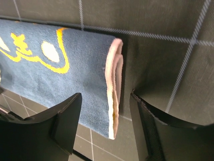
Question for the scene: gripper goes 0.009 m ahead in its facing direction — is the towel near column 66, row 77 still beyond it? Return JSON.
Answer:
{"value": true}
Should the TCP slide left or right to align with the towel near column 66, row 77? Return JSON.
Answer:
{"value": "left"}
